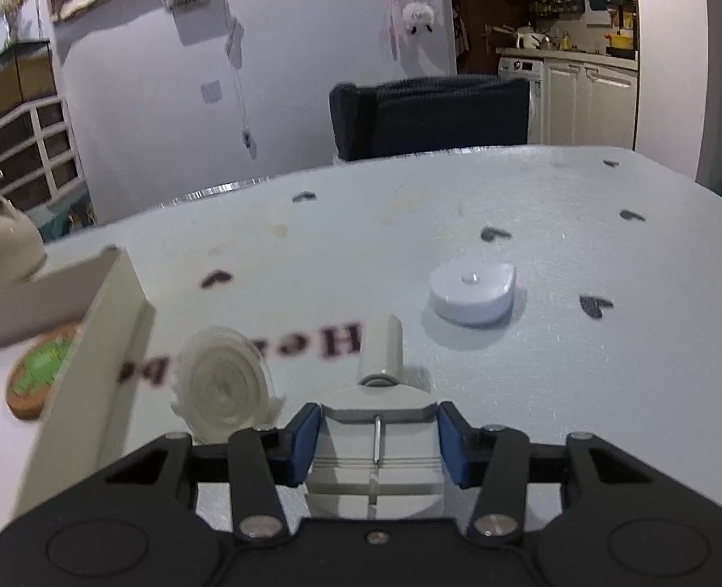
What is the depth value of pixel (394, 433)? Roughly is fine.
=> 0.12 meters
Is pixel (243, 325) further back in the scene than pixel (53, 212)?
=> No
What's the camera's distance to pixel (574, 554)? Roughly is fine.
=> 0.04 meters
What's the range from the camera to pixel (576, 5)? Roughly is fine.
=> 2.01 meters
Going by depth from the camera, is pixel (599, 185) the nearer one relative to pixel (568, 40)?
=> Yes
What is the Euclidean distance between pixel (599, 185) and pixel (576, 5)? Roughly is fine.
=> 2.82 meters
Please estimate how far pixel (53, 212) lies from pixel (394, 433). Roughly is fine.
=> 1.13 meters
